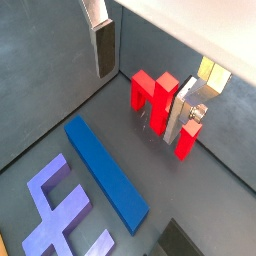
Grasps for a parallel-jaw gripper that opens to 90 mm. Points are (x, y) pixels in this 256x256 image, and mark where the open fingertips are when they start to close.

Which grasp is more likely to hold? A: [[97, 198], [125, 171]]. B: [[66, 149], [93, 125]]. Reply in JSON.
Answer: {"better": "A", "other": "off_balance"}

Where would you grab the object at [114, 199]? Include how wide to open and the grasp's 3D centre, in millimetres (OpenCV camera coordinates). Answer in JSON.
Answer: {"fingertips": [[90, 184], [114, 158]], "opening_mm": 60, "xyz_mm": [-43, 61, 301]}

